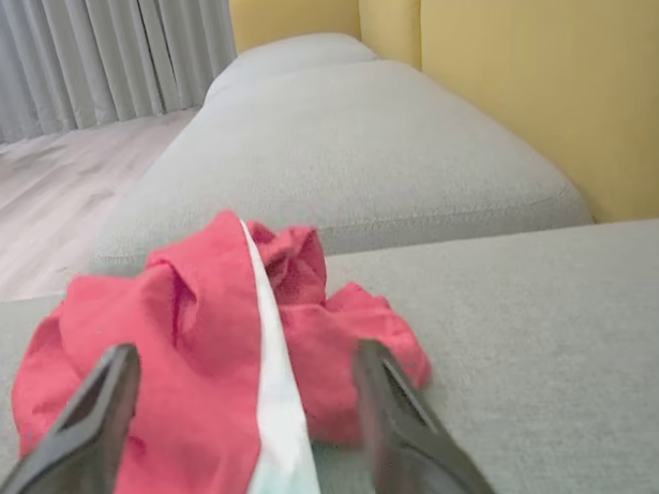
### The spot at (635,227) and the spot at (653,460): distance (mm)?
245

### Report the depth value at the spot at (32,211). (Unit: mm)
1900

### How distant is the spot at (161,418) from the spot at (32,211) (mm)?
2073

